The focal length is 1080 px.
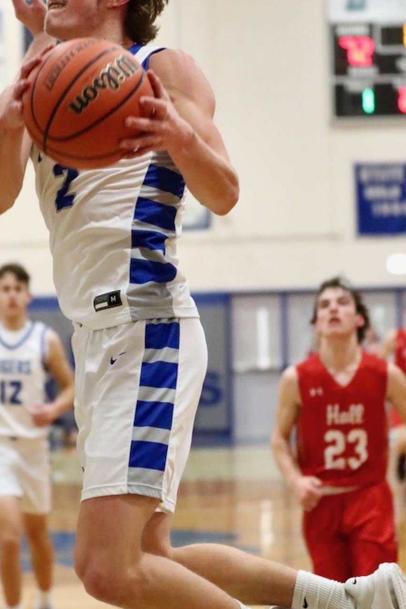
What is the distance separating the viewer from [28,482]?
219 inches

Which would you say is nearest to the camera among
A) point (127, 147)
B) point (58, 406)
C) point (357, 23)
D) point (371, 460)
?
point (127, 147)

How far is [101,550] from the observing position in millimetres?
2685

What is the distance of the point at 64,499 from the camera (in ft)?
33.3

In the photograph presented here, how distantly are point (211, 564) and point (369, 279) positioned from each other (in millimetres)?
13202

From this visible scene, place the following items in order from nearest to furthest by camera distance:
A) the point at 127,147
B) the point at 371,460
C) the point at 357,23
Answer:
the point at 127,147 < the point at 371,460 < the point at 357,23

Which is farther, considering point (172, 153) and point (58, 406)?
point (58, 406)

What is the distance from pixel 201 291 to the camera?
15747 millimetres

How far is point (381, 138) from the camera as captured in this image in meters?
15.8

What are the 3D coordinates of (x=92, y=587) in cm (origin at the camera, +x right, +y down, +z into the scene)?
(-27, 70, 267)

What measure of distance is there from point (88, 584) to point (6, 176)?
3.48ft

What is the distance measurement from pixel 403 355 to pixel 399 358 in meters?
0.05

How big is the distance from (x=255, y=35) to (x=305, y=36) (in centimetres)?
73

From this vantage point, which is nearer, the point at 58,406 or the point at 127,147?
the point at 127,147

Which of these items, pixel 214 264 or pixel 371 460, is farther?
pixel 214 264

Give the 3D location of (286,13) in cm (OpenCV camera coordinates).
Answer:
(122, -425, 1582)

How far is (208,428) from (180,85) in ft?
43.6

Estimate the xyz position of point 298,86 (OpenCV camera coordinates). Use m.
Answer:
(1.39, -3.17, 15.81)

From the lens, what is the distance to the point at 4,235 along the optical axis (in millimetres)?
15730

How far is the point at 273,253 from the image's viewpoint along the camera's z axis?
15.9 metres

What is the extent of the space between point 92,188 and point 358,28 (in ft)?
43.5

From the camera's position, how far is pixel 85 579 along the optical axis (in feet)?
8.83

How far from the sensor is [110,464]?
273 cm
